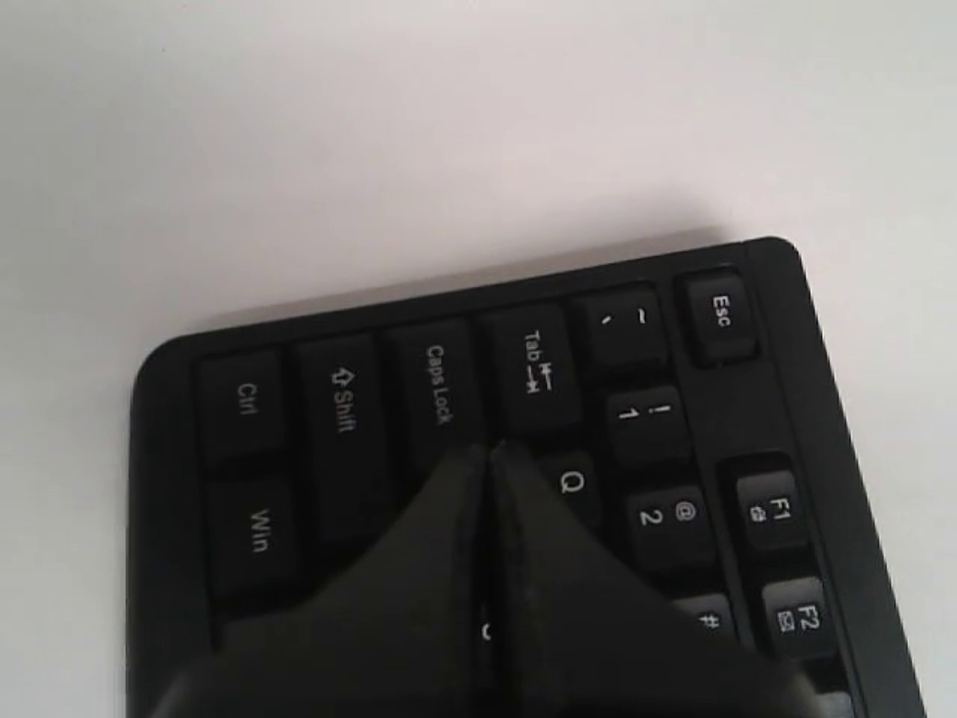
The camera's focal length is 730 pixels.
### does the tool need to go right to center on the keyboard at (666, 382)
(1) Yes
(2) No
1

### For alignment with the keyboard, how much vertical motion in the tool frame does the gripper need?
up by 1.4 centimetres

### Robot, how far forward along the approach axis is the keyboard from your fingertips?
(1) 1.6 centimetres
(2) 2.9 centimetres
2

